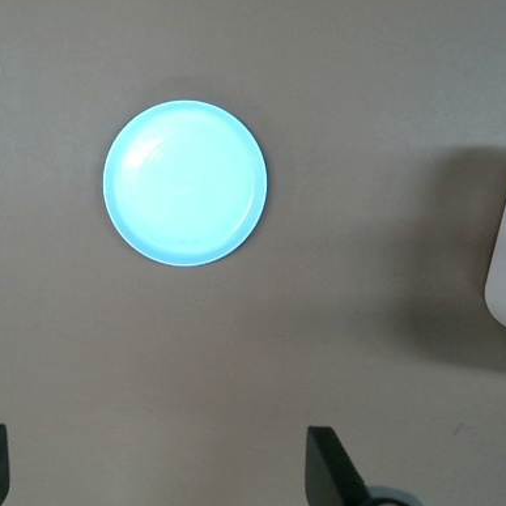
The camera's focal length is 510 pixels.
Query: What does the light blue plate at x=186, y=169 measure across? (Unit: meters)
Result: 0.185 m.
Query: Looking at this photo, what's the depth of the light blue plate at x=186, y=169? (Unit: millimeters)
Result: 582 mm.
